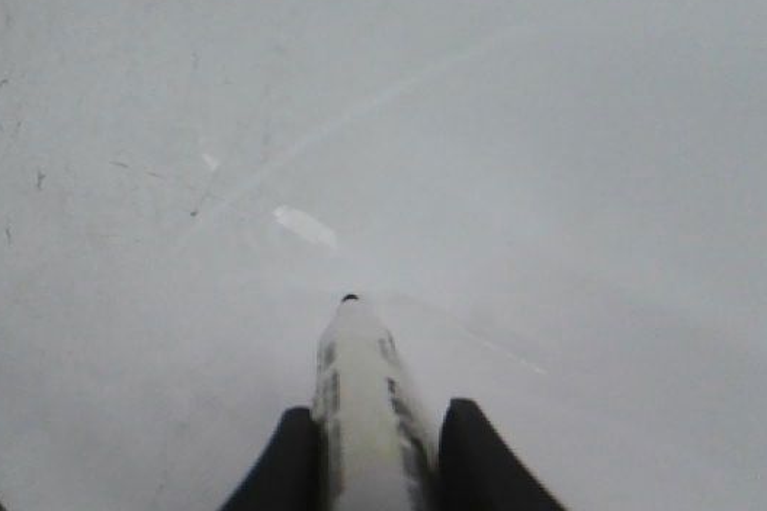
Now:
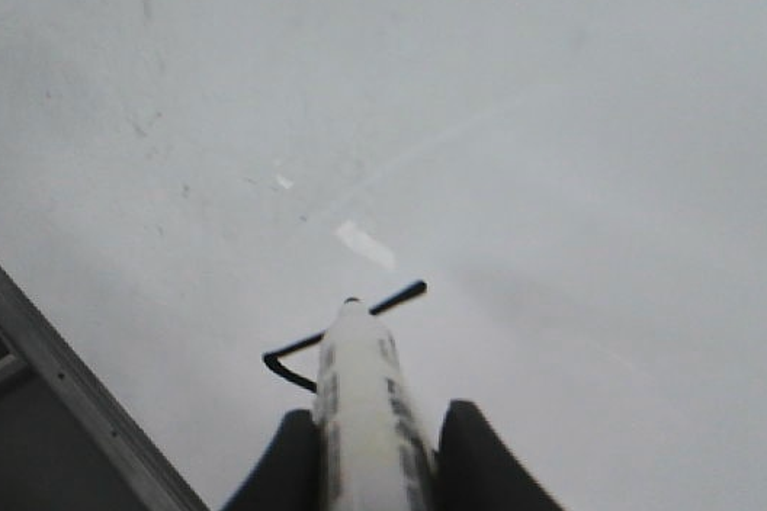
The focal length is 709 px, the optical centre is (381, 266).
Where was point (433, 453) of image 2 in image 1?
on the gripper
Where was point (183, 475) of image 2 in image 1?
out of view
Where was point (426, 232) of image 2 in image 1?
[355, 227]
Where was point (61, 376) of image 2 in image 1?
out of view
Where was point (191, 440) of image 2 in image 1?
[54, 506]
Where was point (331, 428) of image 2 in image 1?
on the gripper
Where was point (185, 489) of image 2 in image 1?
out of view
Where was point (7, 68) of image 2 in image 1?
out of view
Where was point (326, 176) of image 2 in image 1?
[221, 156]
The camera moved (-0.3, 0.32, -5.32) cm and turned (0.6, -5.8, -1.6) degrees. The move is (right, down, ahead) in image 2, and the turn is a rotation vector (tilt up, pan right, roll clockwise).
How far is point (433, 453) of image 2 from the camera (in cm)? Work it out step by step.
In image 1: it moves with the camera, so can't triangulate
Depth ≈ 9.9 cm
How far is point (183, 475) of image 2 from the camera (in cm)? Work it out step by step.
In image 1: out of view, so can't triangulate
Depth ≈ 26.1 cm
